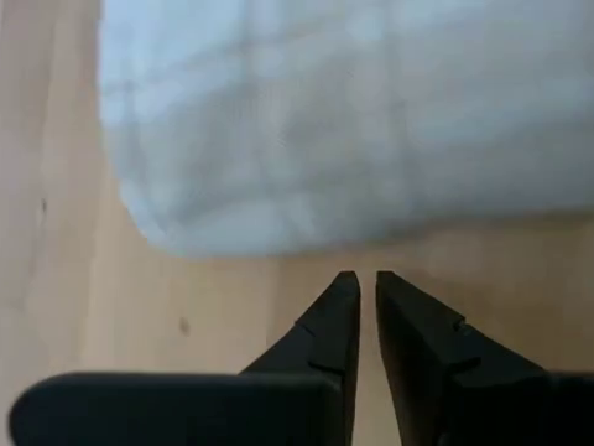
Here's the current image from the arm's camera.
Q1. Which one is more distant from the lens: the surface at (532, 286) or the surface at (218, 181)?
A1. surface at (218, 181)

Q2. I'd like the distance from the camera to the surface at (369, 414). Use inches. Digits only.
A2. 4.6

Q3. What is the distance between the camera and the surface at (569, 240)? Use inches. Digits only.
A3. 3.7

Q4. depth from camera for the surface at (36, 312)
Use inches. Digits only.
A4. 7.9

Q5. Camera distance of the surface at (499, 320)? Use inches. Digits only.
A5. 4.0

